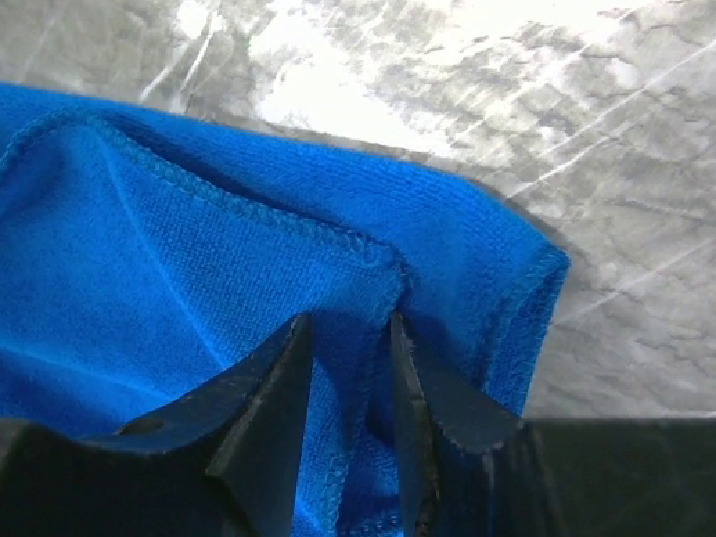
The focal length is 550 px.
The depth of the point at <331, 479> is 6.1 inches.
From the camera's viewpoint, the closer of the point at <256, 20> and the point at <158, 267> is the point at <256, 20>.
The point at <175, 368> lies at roughly 7.0 inches from the camera.
The photo places the point at <111, 140> at a depth of 5.9 inches.
The distance from the camera to the point at <659, 317> is 5.1 inches.
The point at <158, 267> lies at a distance from the point at <111, 140> of about 1.5 inches.
